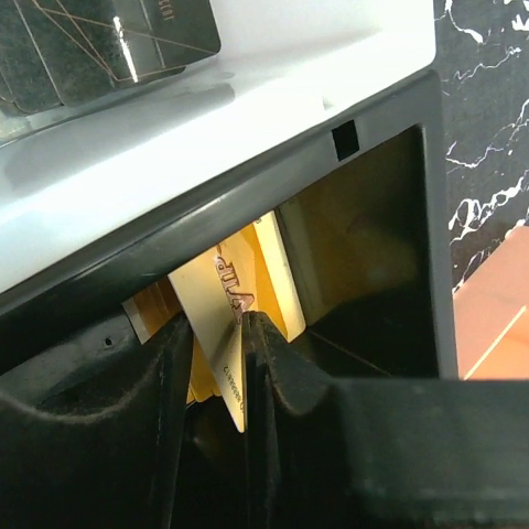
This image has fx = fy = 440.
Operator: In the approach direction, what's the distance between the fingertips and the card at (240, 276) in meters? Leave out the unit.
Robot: 0.014
